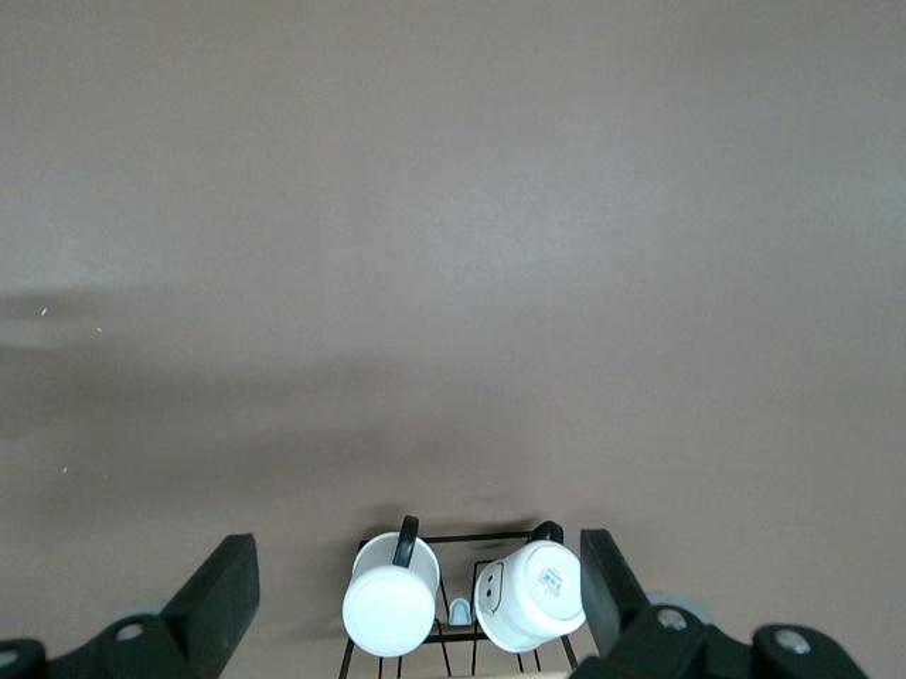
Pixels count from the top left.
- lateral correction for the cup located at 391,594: Left
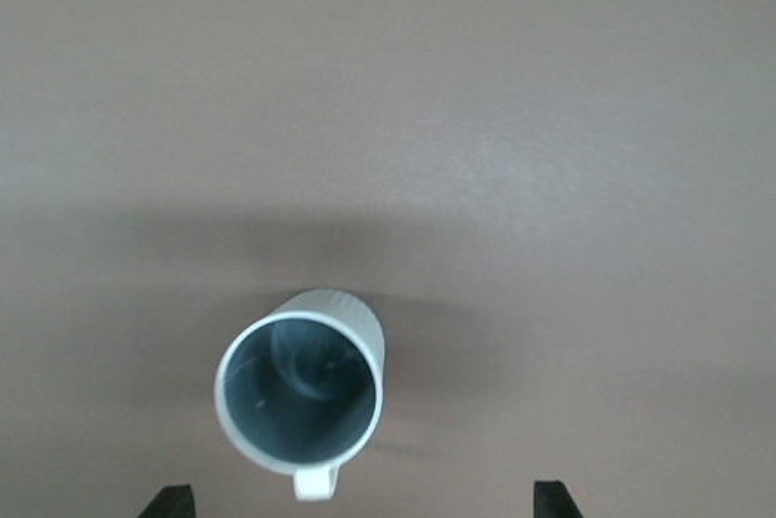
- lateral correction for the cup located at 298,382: Left
